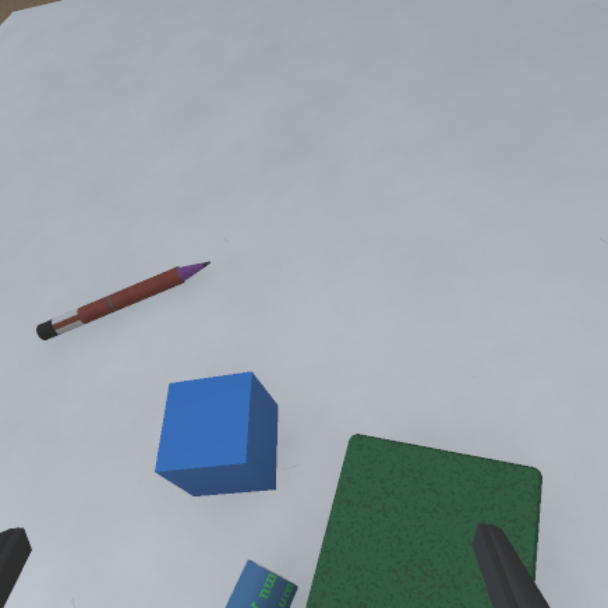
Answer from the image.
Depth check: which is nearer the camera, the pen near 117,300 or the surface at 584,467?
I'd say the surface at 584,467.

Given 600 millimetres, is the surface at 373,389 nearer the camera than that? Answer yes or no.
yes

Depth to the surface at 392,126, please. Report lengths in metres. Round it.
I'd estimate 0.34 metres.

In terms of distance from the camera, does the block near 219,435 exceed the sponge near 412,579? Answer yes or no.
yes

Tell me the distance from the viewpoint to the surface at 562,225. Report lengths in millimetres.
Estimated at 259 millimetres.

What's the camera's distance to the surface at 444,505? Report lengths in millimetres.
Its depth is about 169 millimetres.

